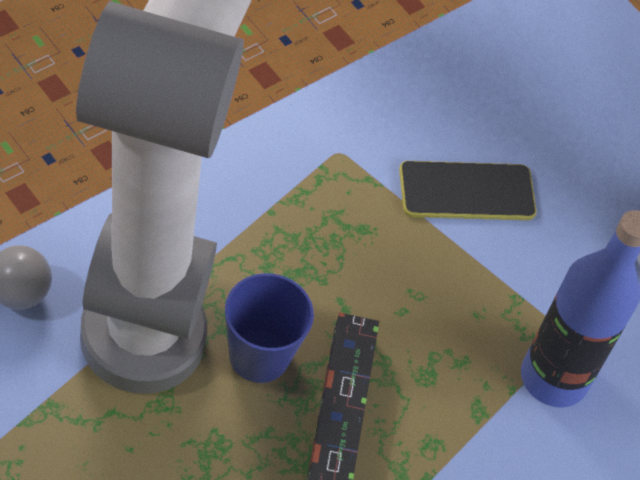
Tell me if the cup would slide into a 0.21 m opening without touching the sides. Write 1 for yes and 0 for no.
1
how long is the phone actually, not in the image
around 0.15 m
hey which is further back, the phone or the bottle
the phone
